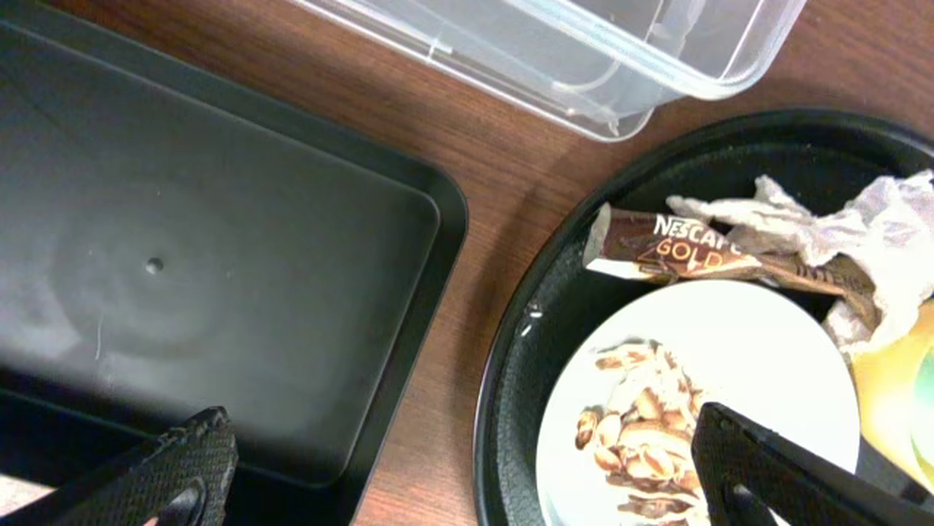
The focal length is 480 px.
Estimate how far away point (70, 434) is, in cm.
22.8
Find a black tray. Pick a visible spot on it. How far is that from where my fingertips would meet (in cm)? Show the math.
Where the fingertips would meet: at (463, 431), depth ≈ 9.5 cm
Black tray: at (231, 241), depth ≈ 23.8 cm
Ahead = object depth − fingertip depth = 23.8 − 9.5 = 14.3 cm
Right of the fingertips ≈ -11.9 cm
Down from the fingertips ≈ -4.5 cm
Distance = √(ahead² + right² + down²) = √(14.3² + (-11.9)² + (-4.5)²) = 19.1 cm
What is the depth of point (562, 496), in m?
0.259
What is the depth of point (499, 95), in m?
0.252
